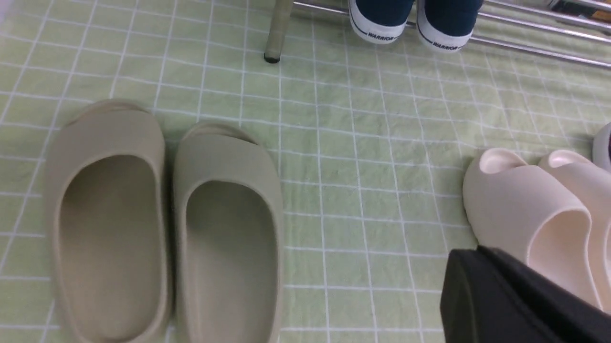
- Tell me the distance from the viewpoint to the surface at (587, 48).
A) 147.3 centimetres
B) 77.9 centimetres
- B
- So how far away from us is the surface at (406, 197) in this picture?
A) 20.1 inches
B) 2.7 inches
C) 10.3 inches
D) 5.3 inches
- A
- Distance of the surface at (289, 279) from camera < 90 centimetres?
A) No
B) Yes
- B
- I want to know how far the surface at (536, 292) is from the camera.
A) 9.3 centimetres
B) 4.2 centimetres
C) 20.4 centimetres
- A
